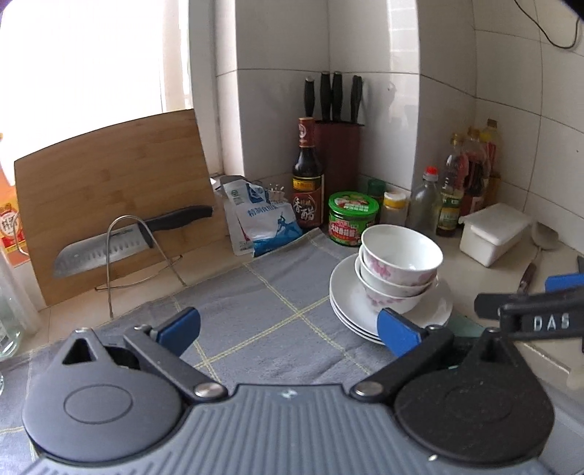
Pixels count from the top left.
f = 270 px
Roughly how far is the surface at (268, 110) from the surface at (500, 144) in the actual scene? Give it in cm.
Around 75.6 cm
Given the surface at (319, 344) and the surface at (500, 144), return the one closer to the camera.
The surface at (319, 344)
which one closer to camera, the surface at (268, 110) or the surface at (69, 242)?
The surface at (69, 242)
What distance is the surface at (118, 230) from the camera at? Give it in cm.
Around 37.4 cm
From where this photo was taken, how far away is the surface at (419, 319)? Give it in cm.
Around 34.6 cm
How far from the camera would you say the surface at (106, 191) is? Give it in cm.
Around 36.7 cm
What's the length of the vector from the surface at (419, 319) to the surface at (69, 242)? Give it in cm.
Around 55.7 cm
